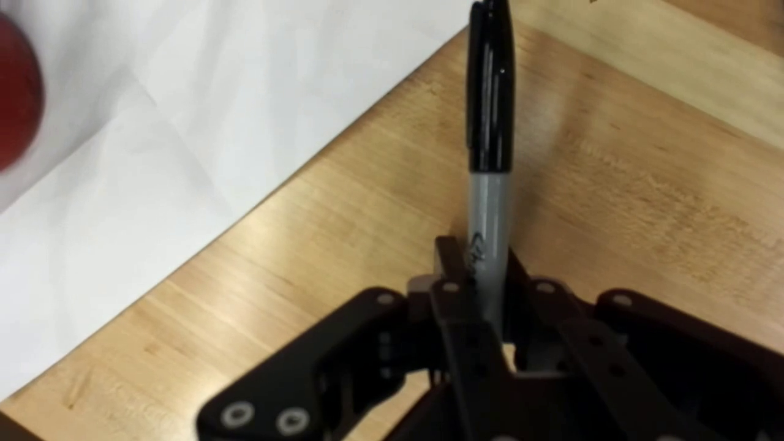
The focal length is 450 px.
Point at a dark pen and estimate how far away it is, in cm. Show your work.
Pixel: (491, 34)
Edges: (469, 167), (511, 168)
Size in the image = √((511 − 469)² + (168 − 167)²) = 42 px
Physical size ≈ 1.3 cm
Depth = focal length × physical size / size in the image = 450 × 1.3 / 42 = 13.9 cm
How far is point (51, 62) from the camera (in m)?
0.196
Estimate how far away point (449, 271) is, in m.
0.140
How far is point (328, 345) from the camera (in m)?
0.101
